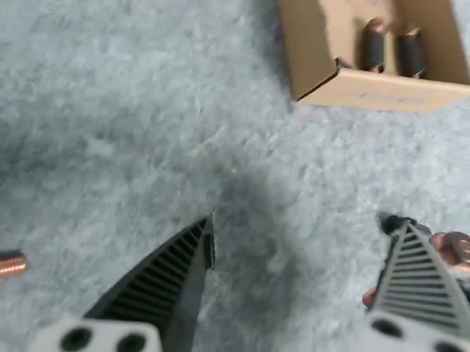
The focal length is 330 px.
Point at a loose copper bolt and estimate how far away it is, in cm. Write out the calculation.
Pixel: (11, 262)
Edges: (13, 250), (13, 275)
Span in the image = 275 - 250 = 25 px
Actual span: about 1.3 cm
Distance from the camera = focal length * actual span / span in the image = 330 * 1.3 / 25 = 17.2 cm
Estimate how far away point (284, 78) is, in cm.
26.4
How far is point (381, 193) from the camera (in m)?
0.278
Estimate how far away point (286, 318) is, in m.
0.218
